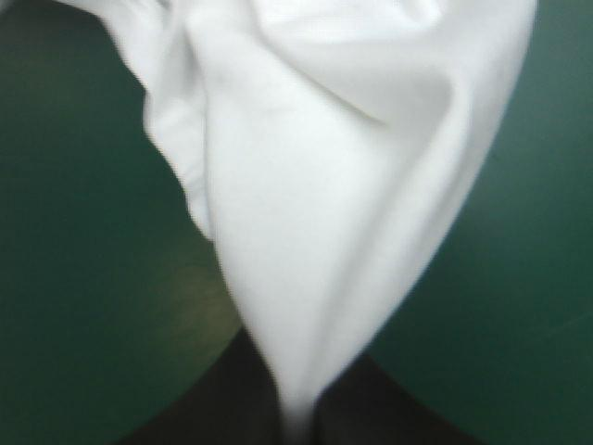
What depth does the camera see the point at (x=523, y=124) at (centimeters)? 17.6 centimeters.
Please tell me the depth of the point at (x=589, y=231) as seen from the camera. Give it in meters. 0.177 meters.
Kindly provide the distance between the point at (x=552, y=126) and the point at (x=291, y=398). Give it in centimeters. 14.7 centimeters.
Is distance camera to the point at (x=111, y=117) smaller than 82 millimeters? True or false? False.
